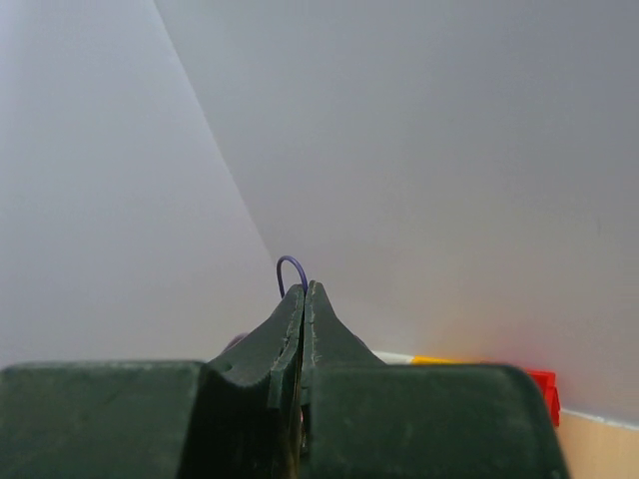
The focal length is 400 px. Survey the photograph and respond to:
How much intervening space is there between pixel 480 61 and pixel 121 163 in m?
0.58

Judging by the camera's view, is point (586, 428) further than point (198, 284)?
No

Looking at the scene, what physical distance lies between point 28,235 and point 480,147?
66.0cm

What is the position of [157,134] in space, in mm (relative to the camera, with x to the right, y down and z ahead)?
(-300, -197, 716)

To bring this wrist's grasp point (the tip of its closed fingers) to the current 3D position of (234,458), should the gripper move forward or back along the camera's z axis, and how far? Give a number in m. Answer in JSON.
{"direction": "back", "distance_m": 0.104}

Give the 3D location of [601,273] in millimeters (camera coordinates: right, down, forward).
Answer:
(361, 41, 504)

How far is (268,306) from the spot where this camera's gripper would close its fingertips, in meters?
0.77

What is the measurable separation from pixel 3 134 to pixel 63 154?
0.248 ft

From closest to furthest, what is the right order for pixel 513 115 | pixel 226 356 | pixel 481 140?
pixel 226 356 < pixel 513 115 < pixel 481 140

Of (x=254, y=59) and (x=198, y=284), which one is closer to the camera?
(x=254, y=59)

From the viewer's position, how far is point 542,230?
0.53 meters

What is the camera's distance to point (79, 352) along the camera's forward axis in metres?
0.63

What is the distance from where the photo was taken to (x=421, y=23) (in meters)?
0.47

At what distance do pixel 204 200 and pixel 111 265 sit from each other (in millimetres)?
213

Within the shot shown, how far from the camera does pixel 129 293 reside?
0.69 meters

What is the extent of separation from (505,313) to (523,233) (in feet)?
0.50

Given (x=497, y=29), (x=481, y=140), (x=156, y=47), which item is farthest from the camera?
(x=156, y=47)

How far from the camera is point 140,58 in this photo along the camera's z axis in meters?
0.69

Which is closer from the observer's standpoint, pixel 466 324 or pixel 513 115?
pixel 513 115

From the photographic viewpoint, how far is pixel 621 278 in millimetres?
491

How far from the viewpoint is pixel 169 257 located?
736mm

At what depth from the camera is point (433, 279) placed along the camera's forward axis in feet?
2.25

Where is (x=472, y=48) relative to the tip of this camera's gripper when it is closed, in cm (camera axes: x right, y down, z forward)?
(18.3, -24.7, 31.0)

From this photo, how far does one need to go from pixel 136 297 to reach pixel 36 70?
385 millimetres

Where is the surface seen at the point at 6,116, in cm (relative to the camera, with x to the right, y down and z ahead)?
(-45.1, -18.1, 55.9)

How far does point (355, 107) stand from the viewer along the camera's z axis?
1.961 ft

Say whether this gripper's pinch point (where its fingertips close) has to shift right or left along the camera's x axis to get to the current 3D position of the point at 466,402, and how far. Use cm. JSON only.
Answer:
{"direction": "right", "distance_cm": 1.7}
